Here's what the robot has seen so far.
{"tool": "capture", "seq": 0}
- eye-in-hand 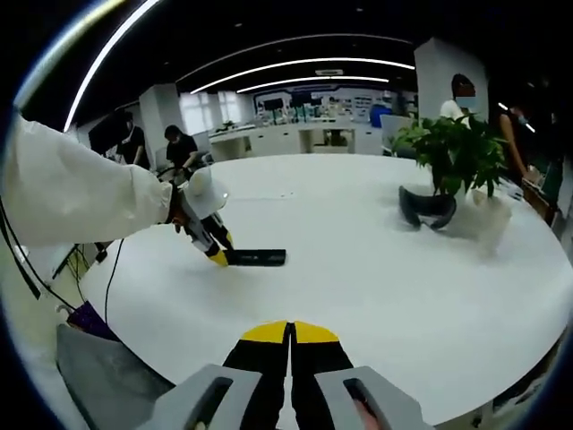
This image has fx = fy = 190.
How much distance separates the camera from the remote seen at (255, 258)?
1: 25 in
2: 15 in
2
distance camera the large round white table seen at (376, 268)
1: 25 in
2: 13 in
2
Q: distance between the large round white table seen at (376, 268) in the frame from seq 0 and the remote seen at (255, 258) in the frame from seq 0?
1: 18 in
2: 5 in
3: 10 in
3
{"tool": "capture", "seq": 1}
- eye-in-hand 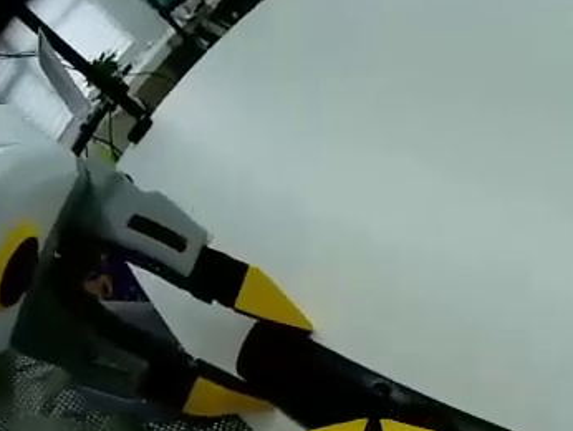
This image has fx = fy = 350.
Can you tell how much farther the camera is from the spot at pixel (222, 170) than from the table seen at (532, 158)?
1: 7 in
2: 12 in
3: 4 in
1
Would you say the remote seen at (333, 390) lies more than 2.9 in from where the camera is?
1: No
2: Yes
2
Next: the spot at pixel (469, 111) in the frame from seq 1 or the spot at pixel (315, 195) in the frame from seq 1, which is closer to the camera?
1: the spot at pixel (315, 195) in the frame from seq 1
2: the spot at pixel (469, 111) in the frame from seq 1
2
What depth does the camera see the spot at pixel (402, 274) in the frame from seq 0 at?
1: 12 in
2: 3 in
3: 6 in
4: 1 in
1
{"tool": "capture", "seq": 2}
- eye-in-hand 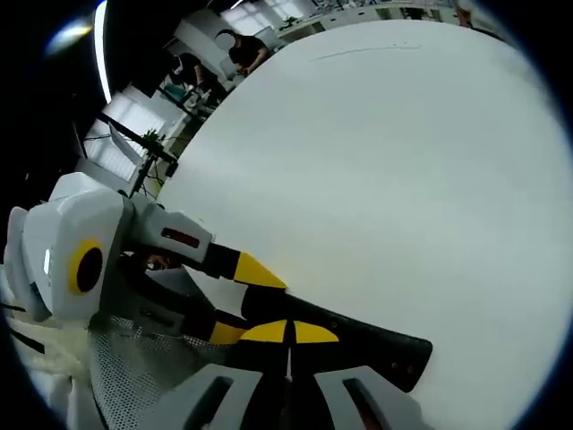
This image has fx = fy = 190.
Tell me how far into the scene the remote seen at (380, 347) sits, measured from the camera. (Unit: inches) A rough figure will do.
3 in
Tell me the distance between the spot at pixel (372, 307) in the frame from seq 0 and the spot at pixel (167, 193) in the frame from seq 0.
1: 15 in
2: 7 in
1
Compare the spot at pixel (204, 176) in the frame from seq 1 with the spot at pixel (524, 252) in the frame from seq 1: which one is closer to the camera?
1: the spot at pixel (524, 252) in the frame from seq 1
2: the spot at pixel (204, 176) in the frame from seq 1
1
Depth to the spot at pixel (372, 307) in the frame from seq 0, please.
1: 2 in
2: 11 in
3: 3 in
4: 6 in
2
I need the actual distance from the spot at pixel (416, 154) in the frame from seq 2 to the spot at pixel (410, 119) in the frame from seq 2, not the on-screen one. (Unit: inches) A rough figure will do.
2 in
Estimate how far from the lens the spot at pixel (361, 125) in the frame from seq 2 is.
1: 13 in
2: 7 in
2
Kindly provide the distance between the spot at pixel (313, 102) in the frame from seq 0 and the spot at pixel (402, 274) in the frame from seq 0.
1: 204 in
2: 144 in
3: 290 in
1
